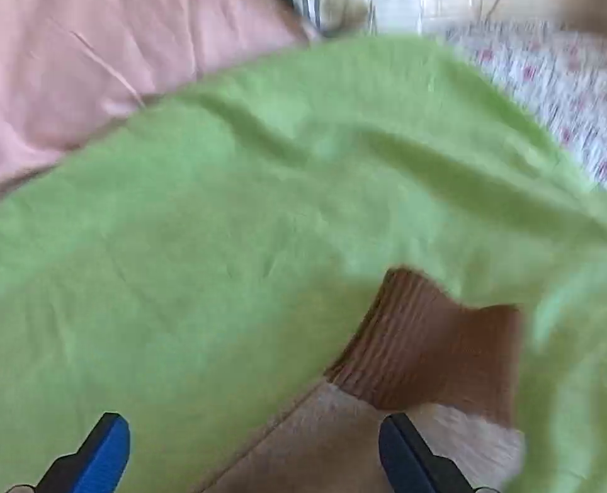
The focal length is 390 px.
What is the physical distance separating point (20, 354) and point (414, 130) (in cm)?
25.8

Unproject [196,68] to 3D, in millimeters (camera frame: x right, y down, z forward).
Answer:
(-78, -143, 273)

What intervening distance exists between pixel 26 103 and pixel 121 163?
0.105 meters

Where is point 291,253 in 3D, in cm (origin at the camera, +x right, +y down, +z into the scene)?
(-0.6, 0.3, 18.6)

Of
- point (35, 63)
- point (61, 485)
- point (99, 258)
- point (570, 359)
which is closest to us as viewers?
point (61, 485)

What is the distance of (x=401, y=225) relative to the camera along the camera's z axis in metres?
0.188

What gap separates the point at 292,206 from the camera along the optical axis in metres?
0.202

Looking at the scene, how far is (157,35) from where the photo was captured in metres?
0.251

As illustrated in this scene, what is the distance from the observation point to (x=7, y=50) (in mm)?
195

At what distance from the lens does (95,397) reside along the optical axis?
0.146 m

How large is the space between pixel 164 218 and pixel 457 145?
17.4 cm

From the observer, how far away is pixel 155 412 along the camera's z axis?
0.463 ft

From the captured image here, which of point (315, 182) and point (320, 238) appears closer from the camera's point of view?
point (320, 238)

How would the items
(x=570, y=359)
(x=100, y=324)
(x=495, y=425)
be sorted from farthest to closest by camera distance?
(x=100, y=324) → (x=570, y=359) → (x=495, y=425)

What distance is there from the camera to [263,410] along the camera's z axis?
0.138 m

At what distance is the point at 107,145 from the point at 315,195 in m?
0.143

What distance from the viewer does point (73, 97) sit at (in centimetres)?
23.9

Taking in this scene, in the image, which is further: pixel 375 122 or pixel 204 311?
pixel 375 122

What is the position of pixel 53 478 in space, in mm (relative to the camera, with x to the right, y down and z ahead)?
(-54, 49, 60)

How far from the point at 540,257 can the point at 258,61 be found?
0.220 metres

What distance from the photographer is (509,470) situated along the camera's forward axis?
0.304 feet

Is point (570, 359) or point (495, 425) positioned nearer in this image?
point (495, 425)

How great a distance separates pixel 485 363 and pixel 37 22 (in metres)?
0.338
